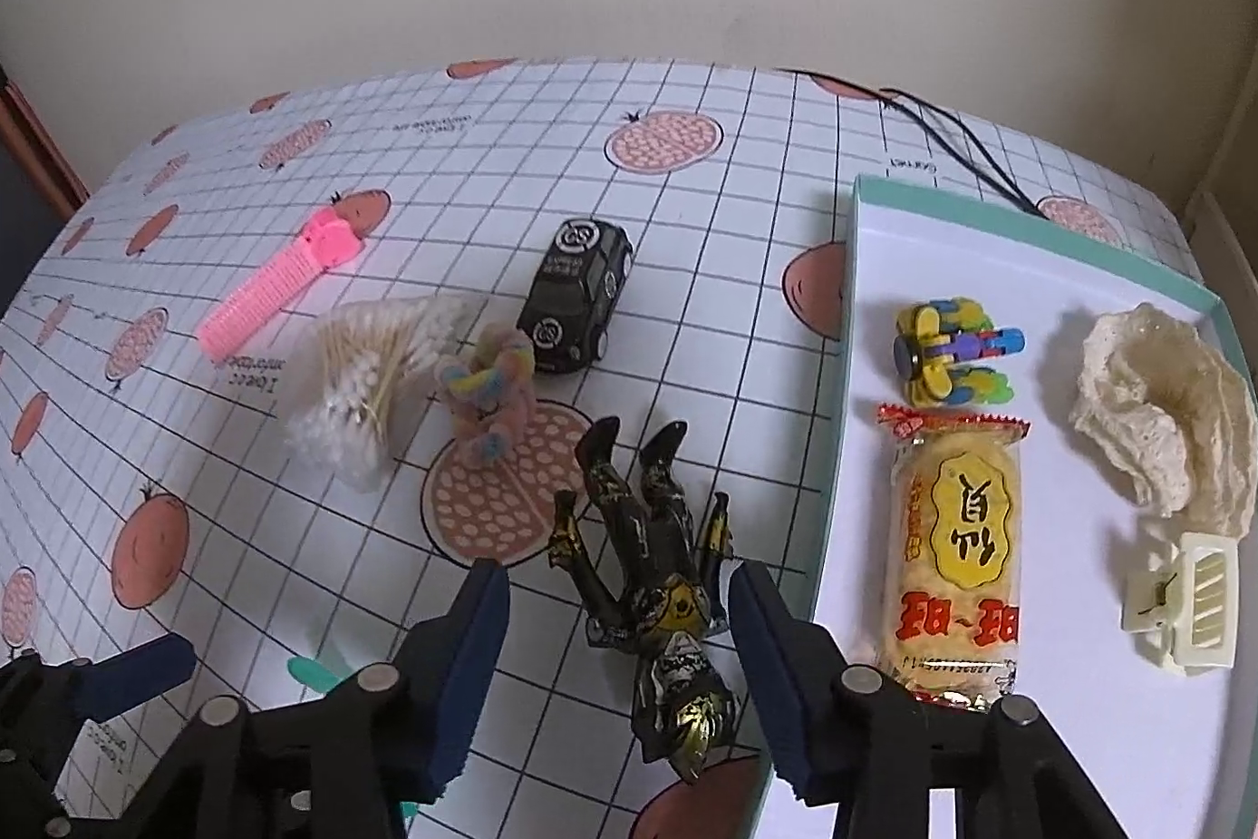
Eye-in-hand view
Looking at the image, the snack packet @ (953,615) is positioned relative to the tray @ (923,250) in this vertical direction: down.
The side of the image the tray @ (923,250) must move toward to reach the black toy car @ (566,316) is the left.
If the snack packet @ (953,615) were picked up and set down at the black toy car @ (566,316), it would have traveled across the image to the left.
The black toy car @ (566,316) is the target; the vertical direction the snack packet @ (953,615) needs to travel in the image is up.
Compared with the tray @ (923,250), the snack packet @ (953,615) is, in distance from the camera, closer.
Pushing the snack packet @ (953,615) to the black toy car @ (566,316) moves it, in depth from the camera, farther
